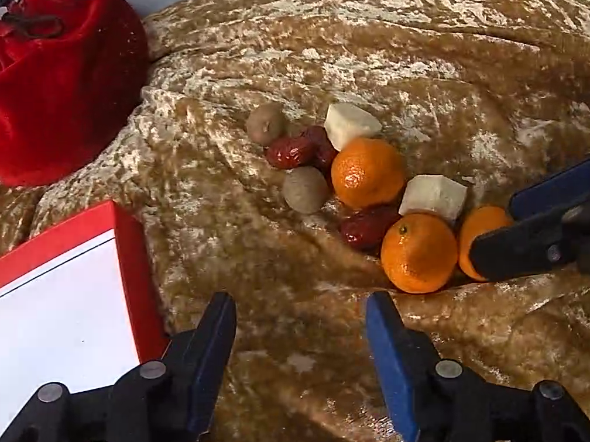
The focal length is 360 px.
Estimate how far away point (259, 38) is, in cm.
22.8
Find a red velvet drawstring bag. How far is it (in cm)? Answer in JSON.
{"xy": [52, 86], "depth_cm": 17.3}
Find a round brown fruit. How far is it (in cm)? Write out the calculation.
Position in the image: (306, 191)
Endpoints: (306, 166), (306, 213)
Size in the image = 213 − 166 = 47 px
Actual size ≈ 2.3 cm
Distance from the camera = focal length × actual size / size in the image = 360 × 2.3 / 47 = 17.6 cm
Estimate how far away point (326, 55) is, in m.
0.218
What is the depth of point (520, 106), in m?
0.183
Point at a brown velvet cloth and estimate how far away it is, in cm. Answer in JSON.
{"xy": [488, 75], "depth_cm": 19.5}
